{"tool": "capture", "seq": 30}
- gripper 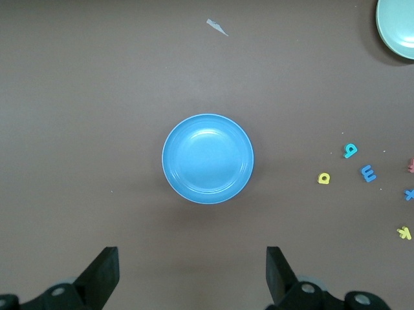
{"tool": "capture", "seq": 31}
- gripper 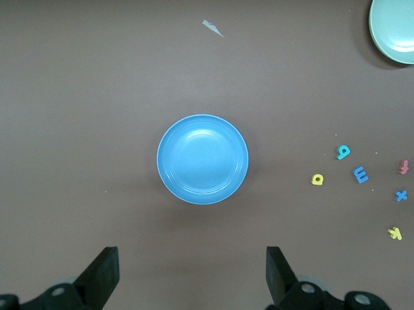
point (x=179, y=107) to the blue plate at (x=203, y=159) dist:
0.125 m
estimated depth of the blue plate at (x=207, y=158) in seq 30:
0.557 m
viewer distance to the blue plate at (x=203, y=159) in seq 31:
0.559 m
